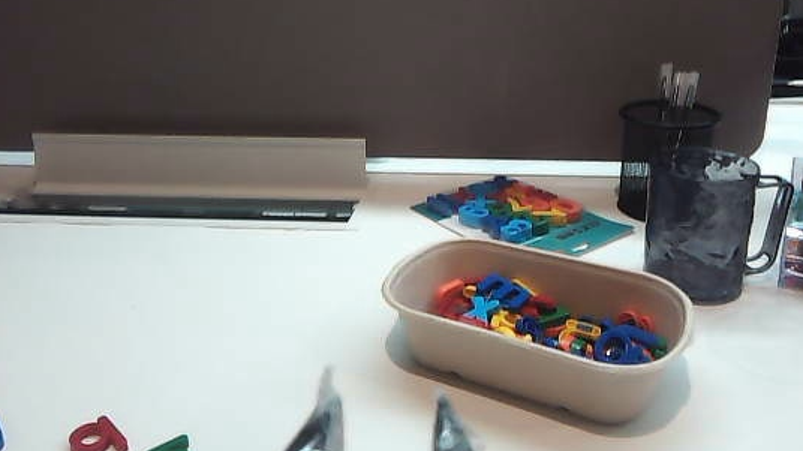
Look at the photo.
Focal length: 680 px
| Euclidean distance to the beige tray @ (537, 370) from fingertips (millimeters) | 302 |
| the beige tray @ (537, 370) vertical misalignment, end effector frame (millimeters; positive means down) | 224 |
